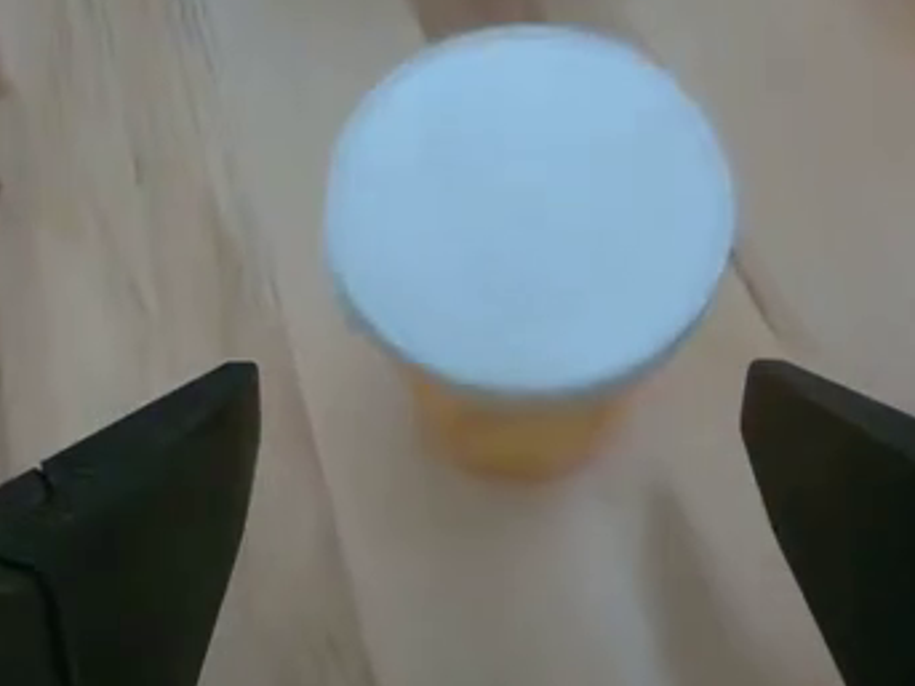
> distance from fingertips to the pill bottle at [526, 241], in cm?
I estimate 2.5 cm.
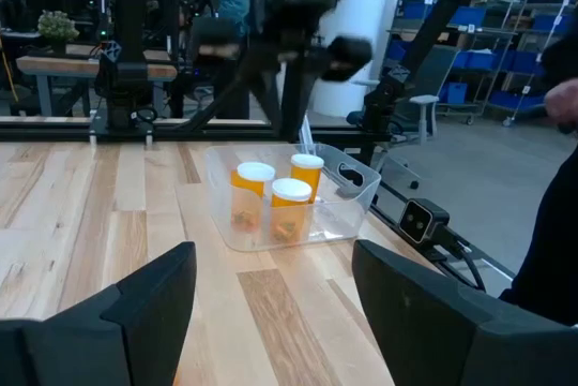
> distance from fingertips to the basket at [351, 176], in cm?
I estimate 40.0 cm.
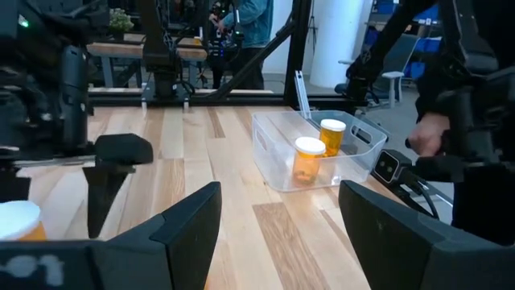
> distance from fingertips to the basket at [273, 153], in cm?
I estimate 28.2 cm.
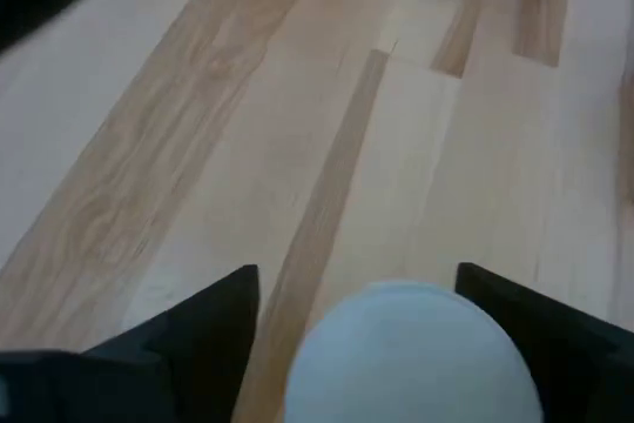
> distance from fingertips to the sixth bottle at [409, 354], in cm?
I estimate 4.2 cm.
